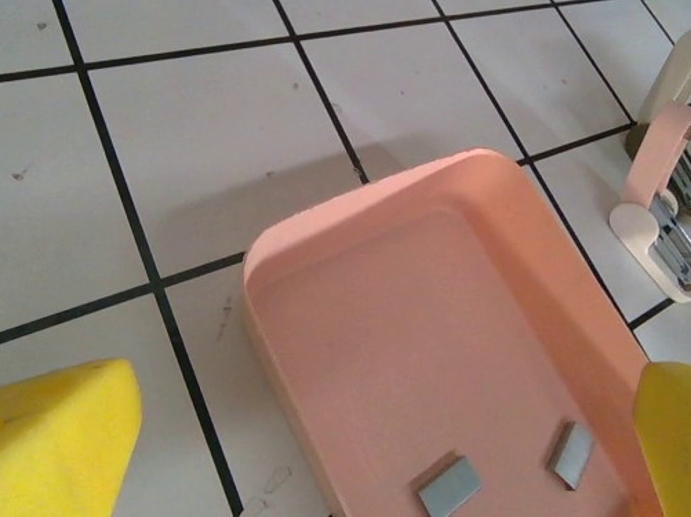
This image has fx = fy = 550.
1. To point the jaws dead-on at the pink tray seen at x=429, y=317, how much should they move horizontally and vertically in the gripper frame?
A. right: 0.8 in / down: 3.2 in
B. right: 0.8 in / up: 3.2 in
A. right: 0.8 in / down: 3.2 in
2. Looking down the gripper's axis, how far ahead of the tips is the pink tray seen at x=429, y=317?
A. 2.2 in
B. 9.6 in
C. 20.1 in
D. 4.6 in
D. 4.6 in
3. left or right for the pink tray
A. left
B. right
B. right
